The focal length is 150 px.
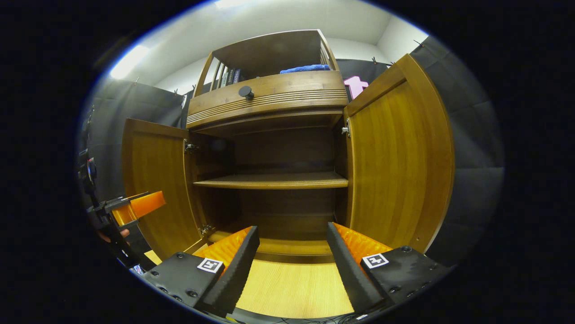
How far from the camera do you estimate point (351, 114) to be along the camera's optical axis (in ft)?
1.02

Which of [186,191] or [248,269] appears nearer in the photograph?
[248,269]

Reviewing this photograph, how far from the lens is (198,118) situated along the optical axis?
1.397 feet

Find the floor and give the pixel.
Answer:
(292,288)

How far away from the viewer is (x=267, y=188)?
0.42 meters

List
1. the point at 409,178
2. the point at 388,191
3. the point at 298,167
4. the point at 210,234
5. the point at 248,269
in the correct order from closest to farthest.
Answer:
the point at 248,269 → the point at 409,178 → the point at 388,191 → the point at 210,234 → the point at 298,167

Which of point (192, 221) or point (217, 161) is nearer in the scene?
point (192, 221)

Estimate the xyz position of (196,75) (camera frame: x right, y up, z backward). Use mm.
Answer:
(-974, 1087, -997)

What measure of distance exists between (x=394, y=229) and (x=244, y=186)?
414mm

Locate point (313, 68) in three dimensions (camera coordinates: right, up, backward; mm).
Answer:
(88, 384, -390)

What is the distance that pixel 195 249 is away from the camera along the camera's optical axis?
15.49 inches

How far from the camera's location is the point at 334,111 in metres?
0.38

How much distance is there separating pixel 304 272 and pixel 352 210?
0.36 metres

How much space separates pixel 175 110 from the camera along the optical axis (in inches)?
36.27

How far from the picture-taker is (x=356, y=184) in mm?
333

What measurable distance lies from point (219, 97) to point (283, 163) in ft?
1.64

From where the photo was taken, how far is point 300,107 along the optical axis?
0.38 metres

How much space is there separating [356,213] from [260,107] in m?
0.43
